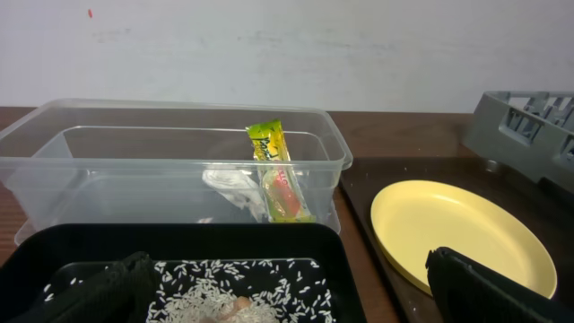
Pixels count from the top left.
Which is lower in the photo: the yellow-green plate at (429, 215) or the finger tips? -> the finger tips
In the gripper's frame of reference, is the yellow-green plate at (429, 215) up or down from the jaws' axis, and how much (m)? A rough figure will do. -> 0.15 down
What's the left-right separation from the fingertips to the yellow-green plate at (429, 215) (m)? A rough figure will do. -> 0.18 to the right
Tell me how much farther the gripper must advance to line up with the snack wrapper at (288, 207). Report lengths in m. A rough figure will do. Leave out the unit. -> 0.17
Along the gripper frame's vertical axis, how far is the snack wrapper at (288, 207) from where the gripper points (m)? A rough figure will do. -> 0.10 down
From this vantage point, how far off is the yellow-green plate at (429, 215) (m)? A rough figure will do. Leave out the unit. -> 0.37
